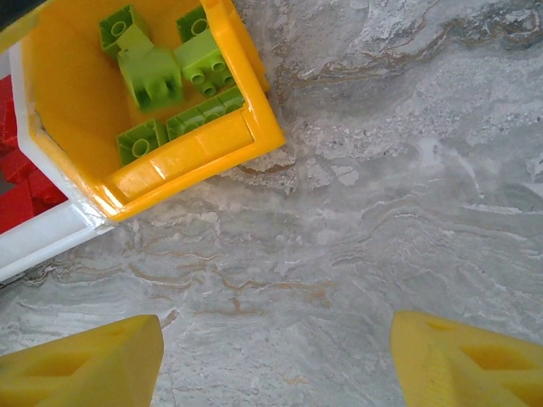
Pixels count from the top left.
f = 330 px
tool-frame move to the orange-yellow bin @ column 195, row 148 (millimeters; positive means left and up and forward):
(44, 21, 112)
